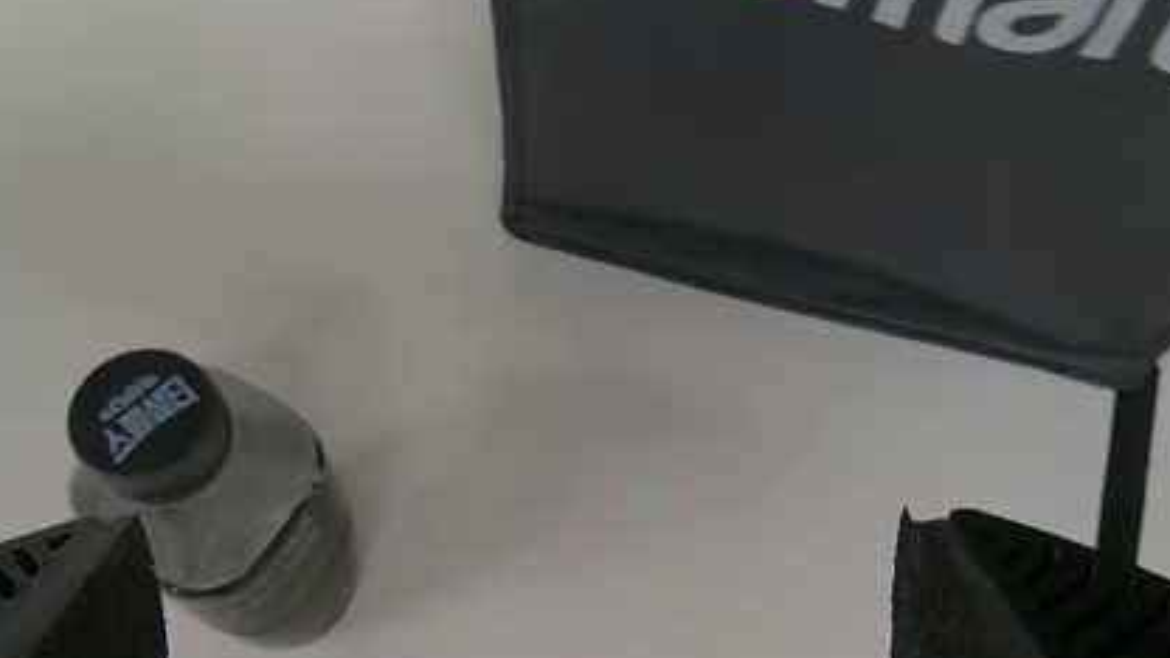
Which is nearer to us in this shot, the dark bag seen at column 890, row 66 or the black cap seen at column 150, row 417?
The black cap
